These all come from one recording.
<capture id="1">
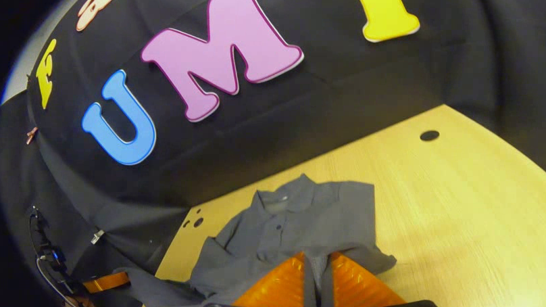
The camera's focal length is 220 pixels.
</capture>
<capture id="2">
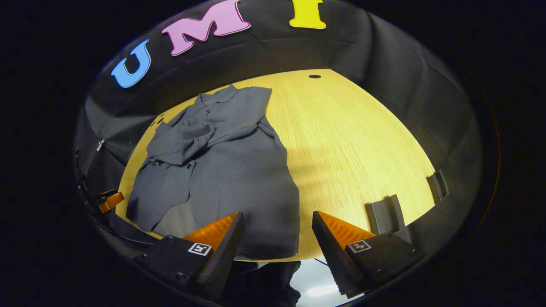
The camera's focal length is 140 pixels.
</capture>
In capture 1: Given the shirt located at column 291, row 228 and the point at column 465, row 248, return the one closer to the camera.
The point at column 465, row 248
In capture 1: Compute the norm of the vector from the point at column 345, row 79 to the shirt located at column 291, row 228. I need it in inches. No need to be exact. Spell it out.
Seventeen inches
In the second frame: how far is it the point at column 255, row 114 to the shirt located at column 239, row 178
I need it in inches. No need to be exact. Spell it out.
Seven inches
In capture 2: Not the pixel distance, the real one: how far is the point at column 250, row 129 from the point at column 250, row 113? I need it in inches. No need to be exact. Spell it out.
Three inches
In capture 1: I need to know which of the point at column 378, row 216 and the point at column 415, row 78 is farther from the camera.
The point at column 415, row 78
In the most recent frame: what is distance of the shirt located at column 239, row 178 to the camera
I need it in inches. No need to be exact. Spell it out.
Nine inches
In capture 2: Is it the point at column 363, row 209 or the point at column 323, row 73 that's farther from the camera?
The point at column 323, row 73
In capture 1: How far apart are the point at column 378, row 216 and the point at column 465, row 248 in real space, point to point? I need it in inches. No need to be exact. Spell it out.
Seven inches
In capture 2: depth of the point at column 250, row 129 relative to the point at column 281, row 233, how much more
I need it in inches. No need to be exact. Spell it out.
Five inches
